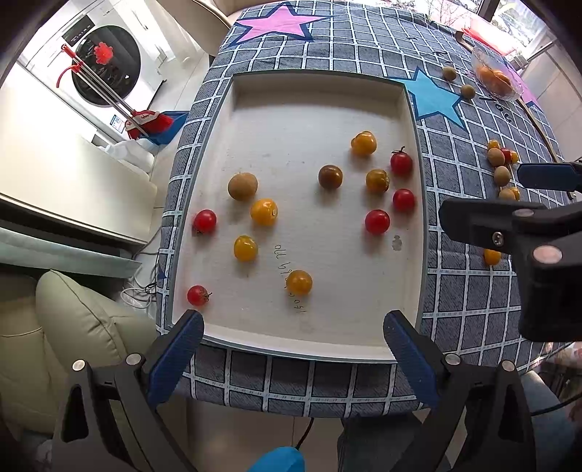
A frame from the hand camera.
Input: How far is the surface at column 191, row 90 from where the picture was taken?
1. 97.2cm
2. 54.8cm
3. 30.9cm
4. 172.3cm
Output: 1. 97.2cm
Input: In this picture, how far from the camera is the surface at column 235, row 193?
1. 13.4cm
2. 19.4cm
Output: 2. 19.4cm
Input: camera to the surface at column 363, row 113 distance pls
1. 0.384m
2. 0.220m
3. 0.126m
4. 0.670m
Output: 2. 0.220m
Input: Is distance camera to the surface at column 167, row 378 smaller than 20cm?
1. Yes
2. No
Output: 1. Yes
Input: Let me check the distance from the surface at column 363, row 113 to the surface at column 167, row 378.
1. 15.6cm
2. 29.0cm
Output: 2. 29.0cm
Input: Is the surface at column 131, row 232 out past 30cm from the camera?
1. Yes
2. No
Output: 1. Yes
